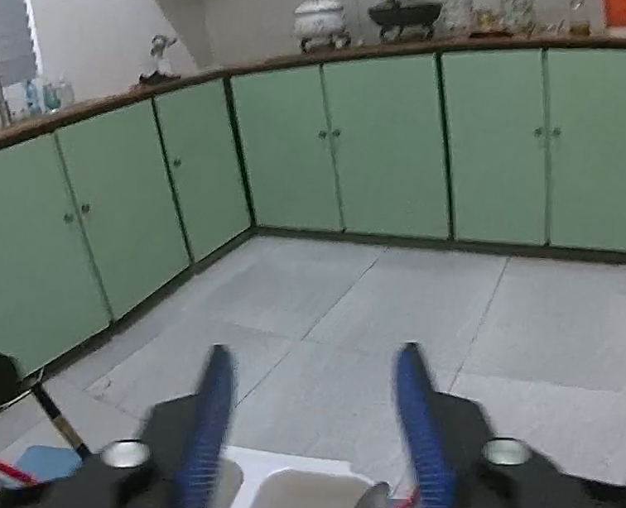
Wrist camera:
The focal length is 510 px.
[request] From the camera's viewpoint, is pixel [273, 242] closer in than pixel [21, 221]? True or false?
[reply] False
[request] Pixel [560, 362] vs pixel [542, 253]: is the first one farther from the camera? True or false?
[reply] False
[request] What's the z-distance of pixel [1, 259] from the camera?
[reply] Approximately 128cm.
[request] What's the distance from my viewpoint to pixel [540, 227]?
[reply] 165cm.
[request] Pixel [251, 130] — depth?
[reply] 210cm from the camera.
